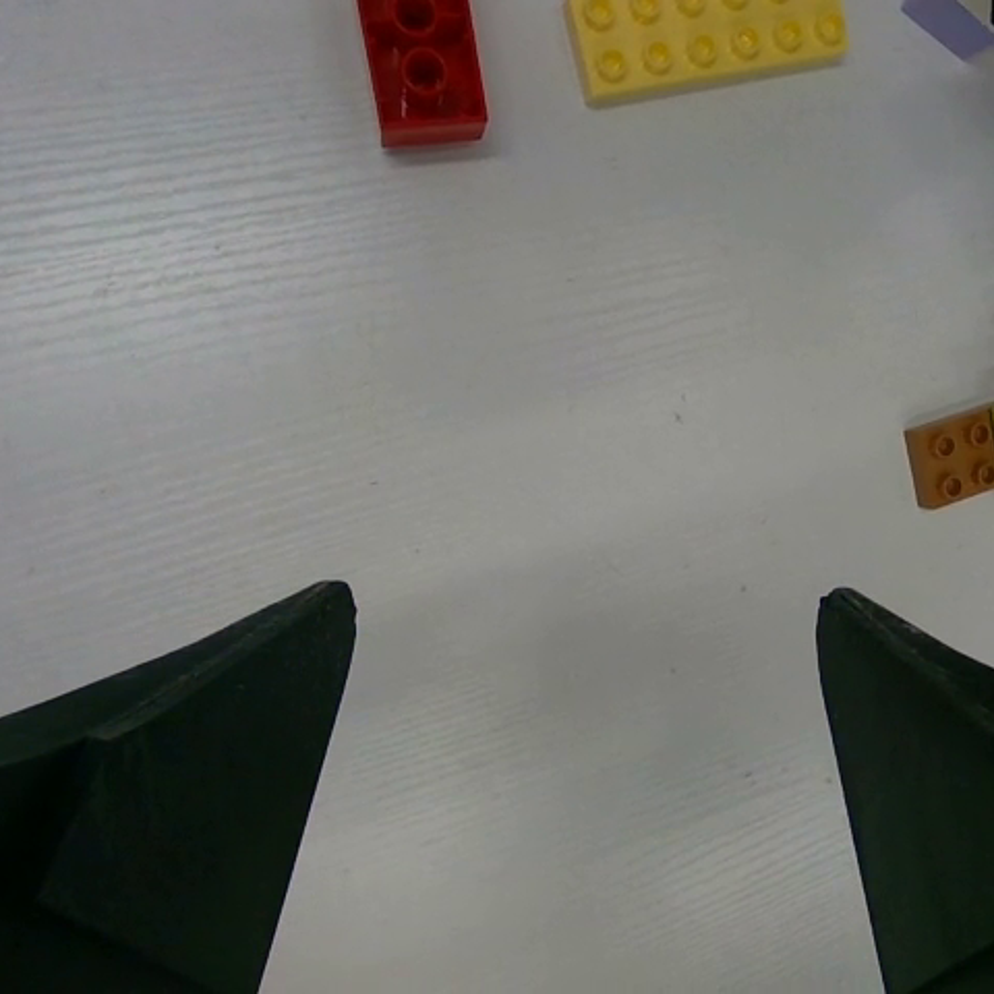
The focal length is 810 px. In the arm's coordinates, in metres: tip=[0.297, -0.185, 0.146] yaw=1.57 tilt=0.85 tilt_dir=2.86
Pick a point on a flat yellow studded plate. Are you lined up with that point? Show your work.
Flat yellow studded plate: at (705, 42)
Where the gripper would land if lowered vertically: (480, 531)
Offset right in the image ≈ 0.073 m
Offset up in the image ≈ 0.161 m
Image right, in the arm's axes = (cos(yaw), sin(yaw)) = (cos(1.57), sin(1.57)) = (0.001, 1.000)
Image up, in the arm's axes = (-sin(yaw), cos(yaw)) = (-1.000, 0.001)
Move = offset right * image right + offset up * image up = 0.073 * (0.001, 1.000) + 0.161 * (-1.000, 0.001) = (-0.161, 0.073) m
New position = tip + move = (0.297, -0.185) + (-0.161, 0.073) = (0.136, -0.112) m
Length of the move = sqrt((-0.161)^2 + 0.073^2) = 0.177 m
Lined up (within 0.02 m)? 0.177 >= 0.02, so no
